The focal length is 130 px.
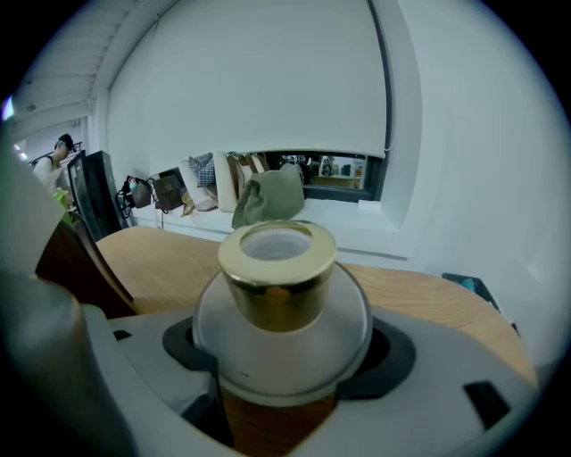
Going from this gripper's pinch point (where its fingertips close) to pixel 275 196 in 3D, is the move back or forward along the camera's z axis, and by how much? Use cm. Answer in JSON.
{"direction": "forward", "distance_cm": 28.9}

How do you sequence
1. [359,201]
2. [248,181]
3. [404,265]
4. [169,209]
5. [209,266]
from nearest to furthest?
[209,266]
[248,181]
[404,265]
[359,201]
[169,209]

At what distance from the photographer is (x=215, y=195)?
565mm

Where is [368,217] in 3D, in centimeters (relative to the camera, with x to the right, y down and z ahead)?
(32.0, -4.9, 47.5)

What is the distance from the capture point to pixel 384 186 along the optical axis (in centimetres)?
50.2

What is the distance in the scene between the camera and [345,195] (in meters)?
0.673

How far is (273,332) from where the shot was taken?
62 millimetres

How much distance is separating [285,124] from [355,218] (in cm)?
48.5

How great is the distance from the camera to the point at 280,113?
18.56 inches

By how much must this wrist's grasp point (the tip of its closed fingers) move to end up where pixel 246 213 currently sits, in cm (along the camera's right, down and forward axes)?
(-11.3, -10.3, 30.1)

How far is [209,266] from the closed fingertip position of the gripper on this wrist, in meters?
0.121

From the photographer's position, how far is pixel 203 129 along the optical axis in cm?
57.6

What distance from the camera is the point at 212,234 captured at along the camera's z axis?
0.639 m

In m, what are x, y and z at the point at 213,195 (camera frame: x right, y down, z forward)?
(-0.325, -0.158, 0.560)

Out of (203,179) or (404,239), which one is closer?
(404,239)

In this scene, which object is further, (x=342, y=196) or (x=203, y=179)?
(x=342, y=196)

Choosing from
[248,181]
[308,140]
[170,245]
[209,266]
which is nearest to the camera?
[209,266]

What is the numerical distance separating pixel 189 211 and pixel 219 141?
394 millimetres

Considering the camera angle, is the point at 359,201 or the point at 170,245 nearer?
the point at 170,245

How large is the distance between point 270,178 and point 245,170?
0.664ft

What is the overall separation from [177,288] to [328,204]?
23.97 inches

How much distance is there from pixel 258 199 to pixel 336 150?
15.54 inches

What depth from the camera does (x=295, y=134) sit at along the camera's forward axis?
1.644ft

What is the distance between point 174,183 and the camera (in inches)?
26.31

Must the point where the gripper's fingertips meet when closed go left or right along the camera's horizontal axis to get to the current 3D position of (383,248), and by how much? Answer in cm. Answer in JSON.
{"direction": "right", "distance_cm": 35.0}

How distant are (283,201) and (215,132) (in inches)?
22.45

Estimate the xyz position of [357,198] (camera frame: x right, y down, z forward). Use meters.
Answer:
(0.375, -0.164, 0.646)
